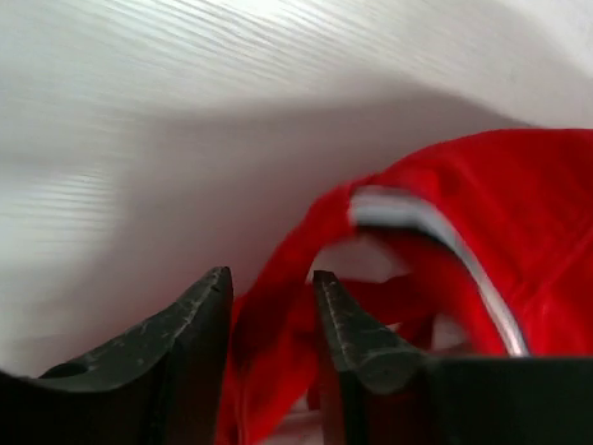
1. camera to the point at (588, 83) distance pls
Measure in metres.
approx. 0.308 metres
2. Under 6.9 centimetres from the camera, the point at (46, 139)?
no
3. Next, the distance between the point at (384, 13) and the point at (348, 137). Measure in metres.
approx. 0.055 metres
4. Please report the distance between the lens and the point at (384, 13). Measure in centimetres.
approx. 21.4 centimetres
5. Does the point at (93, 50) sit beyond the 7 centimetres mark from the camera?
yes
